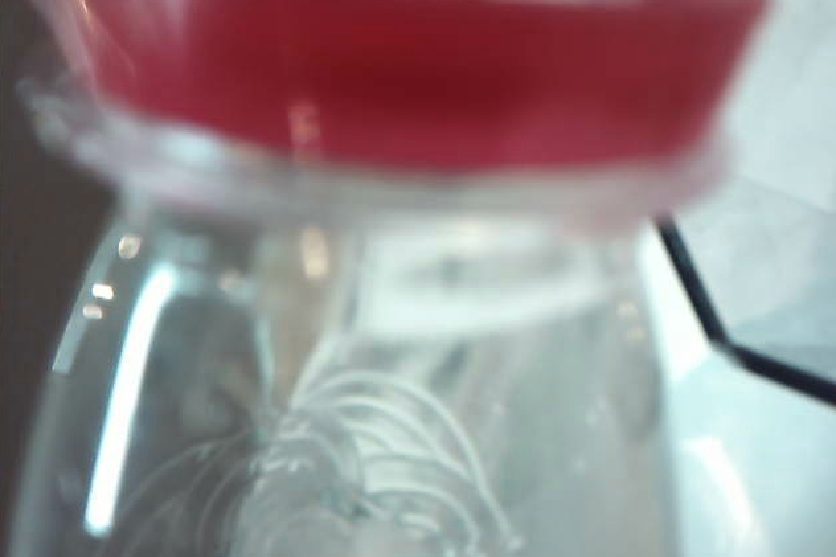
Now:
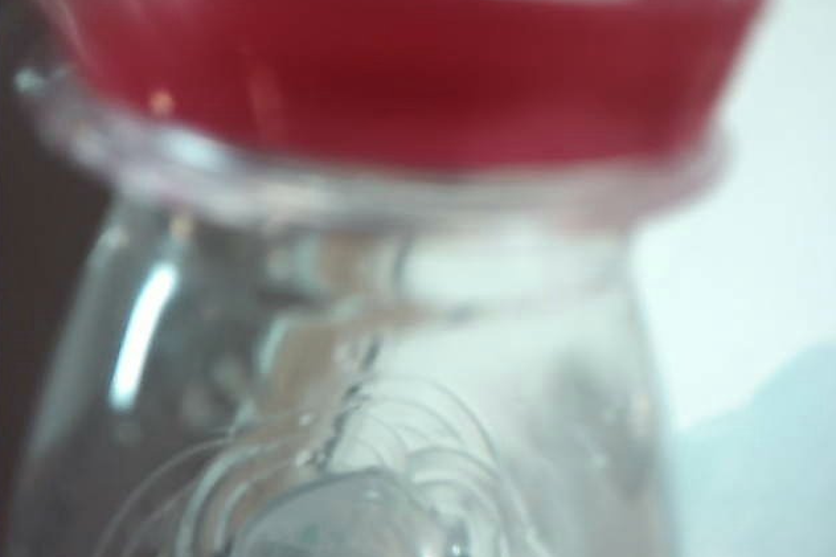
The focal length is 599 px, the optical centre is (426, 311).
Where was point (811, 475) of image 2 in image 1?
[743, 391]
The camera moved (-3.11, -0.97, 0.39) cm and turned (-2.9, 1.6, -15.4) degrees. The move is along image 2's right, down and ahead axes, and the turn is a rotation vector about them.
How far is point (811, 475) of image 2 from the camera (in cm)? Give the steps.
Same point in image 1: (743, 391)
Lens distortion: small
With the camera's turn undone = (743, 391) rotated by (2.9, -1.6, 15.4) degrees = (692, 437)
Shift in x = 692 − 811 = -119 px
Pixels from centre = 692 − 426 = 266 px
Depth = (focal length × move right − pixels from centre × move ahead) / shift = (599 × (-3.11) − 266 × 0.39) / (-119) = (-1862.89 − 103.74) / (-119) = -1966.63 / (-119) = 16.5 cm
